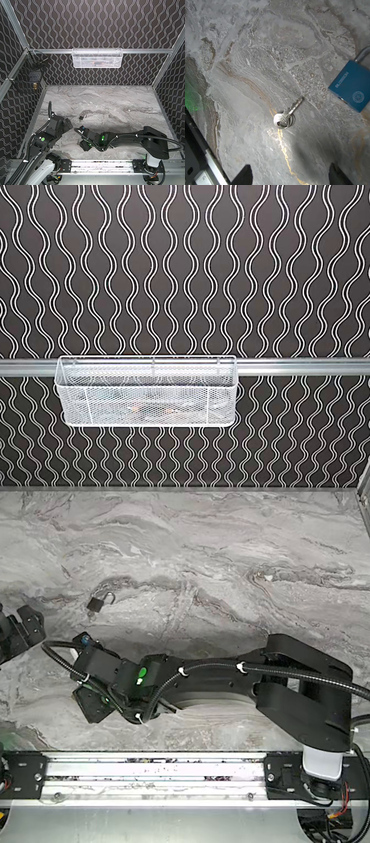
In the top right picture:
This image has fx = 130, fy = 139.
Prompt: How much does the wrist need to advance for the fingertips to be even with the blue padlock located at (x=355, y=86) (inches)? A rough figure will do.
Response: 2 in.

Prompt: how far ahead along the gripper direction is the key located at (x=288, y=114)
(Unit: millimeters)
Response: 66 mm.

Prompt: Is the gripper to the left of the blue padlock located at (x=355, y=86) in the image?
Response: Yep.

